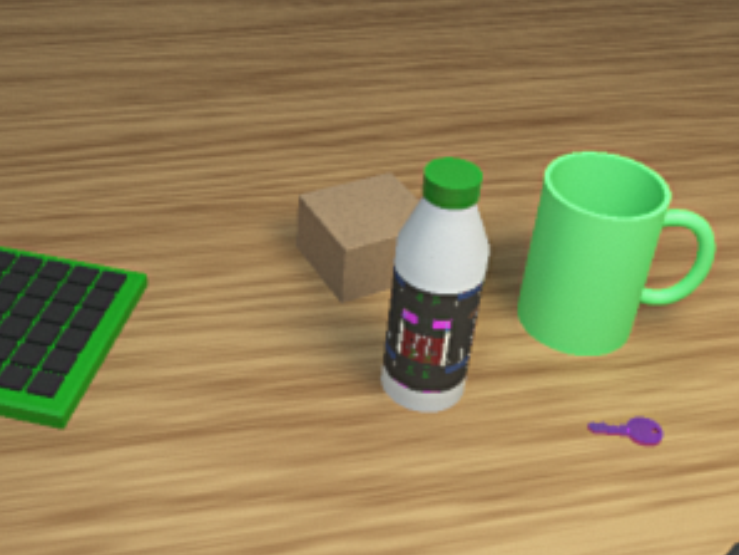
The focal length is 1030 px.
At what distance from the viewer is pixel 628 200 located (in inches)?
25.61

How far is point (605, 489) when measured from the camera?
569mm

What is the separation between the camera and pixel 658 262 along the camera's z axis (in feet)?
2.406

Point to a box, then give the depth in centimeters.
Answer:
(354, 232), 65.7 centimeters

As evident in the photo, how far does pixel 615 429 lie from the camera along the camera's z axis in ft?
1.970

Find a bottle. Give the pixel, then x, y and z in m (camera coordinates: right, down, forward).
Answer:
[436,289], at (0.035, 0.006, 0.546)

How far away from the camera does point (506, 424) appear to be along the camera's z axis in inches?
23.61

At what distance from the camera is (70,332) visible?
604 mm

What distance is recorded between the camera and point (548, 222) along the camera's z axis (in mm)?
613
